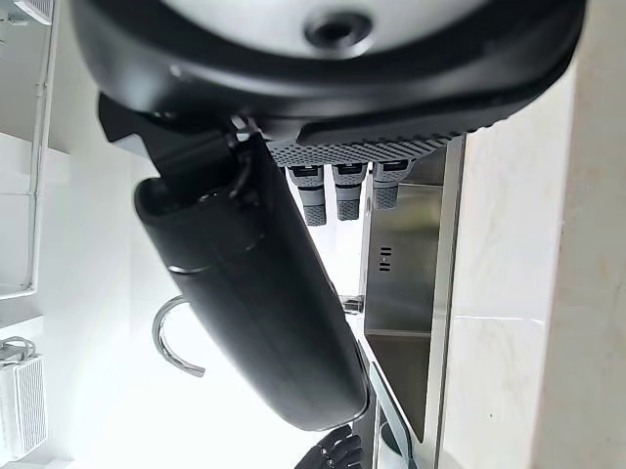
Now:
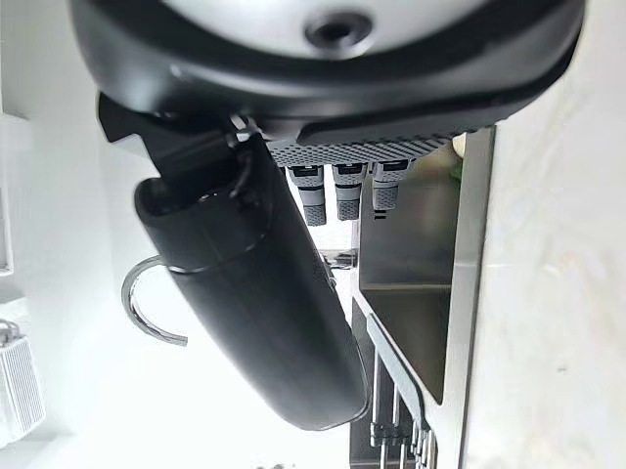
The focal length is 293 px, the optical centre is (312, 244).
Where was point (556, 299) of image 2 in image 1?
[487, 367]
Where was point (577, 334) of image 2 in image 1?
[498, 393]
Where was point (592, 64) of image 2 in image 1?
[504, 223]
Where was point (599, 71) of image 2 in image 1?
[506, 229]
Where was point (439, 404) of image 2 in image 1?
[421, 442]
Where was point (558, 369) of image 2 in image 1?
[489, 417]
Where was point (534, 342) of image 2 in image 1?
[477, 396]
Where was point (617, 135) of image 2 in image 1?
[515, 271]
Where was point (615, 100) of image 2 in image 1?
[514, 250]
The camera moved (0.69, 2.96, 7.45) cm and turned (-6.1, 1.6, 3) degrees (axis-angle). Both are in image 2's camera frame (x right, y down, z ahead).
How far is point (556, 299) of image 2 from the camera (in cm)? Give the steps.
In image 1: (487, 367)
Lens distortion: small
Without the rotation = (487, 367) rotated by (6.1, -1.6, -3) degrees = (475, 322)
Disparity in x = 475 − 556 = -81 px
Pixels from centre = 475 − 312 = 163 px
Depth = (focal length × move right − pixels from centre × move ahead) ÷ disparity = (293 × 0.69 − 163 × 7.45) ÷ (-81) = (202.17 − 1214.35) ÷ (-81) = -1012.18 ÷ (-81) = 12.5 cm
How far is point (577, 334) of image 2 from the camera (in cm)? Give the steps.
In image 1: (498, 393)
Lens distortion: small
Without the rotation = (498, 393) rotated by (6.1, -1.6, -3) degrees = (485, 345)
Disparity in x = 485 − 577 = -92 px
Pixels from centre = 485 − 312 = 173 px
Depth = (focal length × move right − pixels from centre × move ahead) ÷ disparity = (293 × 0.69 − 173 × 7.45) ÷ (-92) = (202.17 − 1288.85) ÷ (-92) = -1086.68 ÷ (-92) = 11.8 cm
